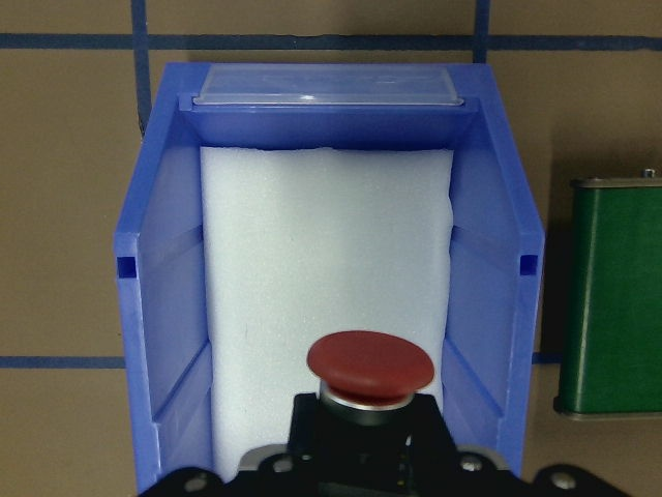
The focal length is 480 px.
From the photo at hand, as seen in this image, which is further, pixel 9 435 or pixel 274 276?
pixel 9 435

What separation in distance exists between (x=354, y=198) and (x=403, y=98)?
75mm

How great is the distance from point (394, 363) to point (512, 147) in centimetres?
16.8

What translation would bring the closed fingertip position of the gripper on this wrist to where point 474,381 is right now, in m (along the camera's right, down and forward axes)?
(0.071, 0.020, 0.123)

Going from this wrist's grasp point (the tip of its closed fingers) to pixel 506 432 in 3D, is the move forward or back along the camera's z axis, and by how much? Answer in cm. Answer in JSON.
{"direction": "forward", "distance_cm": 8.4}

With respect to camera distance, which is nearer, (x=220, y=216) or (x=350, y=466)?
(x=350, y=466)

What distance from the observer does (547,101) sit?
1.143ft

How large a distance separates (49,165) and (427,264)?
28.2 cm

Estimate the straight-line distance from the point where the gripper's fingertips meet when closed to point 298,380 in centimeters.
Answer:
19.8

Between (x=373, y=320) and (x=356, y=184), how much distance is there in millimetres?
97

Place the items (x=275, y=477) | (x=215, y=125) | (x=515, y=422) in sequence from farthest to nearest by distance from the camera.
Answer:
(x=215, y=125) → (x=515, y=422) → (x=275, y=477)

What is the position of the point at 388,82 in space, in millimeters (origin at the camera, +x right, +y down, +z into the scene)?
(33, -101, 289)

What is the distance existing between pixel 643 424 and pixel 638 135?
23.9cm

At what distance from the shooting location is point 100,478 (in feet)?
1.297

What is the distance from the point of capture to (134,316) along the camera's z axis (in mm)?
229

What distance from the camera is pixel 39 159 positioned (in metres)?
0.346

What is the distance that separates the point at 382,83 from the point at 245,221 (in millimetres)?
126

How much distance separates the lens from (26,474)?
1.289 feet

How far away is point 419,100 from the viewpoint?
283 mm

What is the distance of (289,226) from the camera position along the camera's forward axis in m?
0.329

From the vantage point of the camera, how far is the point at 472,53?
0.341 m

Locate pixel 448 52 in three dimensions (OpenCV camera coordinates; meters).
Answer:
(0.081, -0.141, 0.340)

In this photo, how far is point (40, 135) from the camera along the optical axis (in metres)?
0.343

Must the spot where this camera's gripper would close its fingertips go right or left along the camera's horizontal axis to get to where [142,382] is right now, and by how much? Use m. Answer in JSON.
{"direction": "left", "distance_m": 0.107}

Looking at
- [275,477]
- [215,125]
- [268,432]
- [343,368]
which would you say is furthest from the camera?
[268,432]

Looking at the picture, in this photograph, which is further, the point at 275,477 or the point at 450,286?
the point at 450,286

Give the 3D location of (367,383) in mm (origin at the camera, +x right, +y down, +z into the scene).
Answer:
(9, 36, 129)
